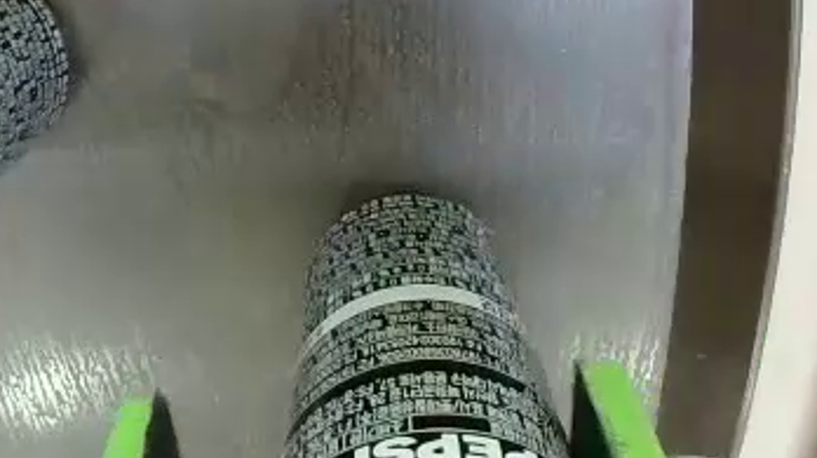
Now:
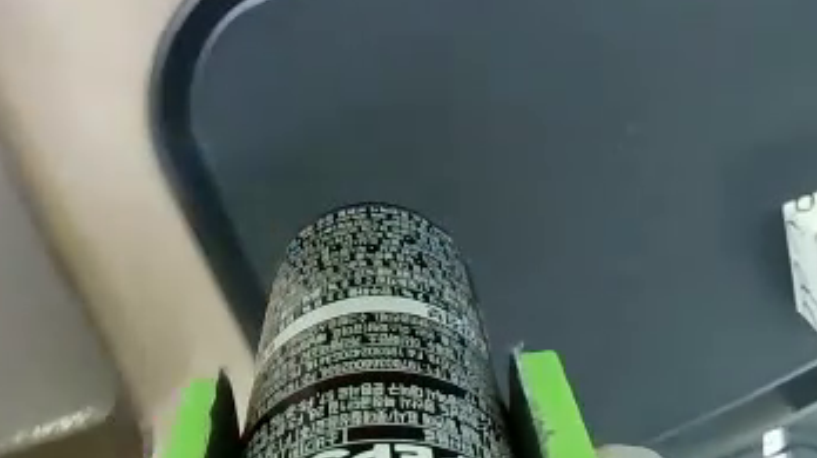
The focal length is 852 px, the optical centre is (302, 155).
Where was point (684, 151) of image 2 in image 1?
out of view
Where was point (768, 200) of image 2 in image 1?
out of view
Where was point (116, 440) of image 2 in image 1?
out of view
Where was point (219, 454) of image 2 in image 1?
on the gripper
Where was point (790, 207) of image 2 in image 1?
out of view
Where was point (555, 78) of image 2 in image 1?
out of view
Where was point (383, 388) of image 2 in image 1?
on the gripper
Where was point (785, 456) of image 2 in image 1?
out of view
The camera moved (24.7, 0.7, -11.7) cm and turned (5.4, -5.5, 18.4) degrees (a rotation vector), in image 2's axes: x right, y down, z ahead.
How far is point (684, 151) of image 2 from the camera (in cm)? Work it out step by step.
Same point in image 1: out of view, so can't triangulate
Depth by eye ≈ 30.2 cm
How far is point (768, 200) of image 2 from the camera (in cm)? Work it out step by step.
Same point in image 1: out of view, so can't triangulate
Depth by eye ≈ 30.4 cm
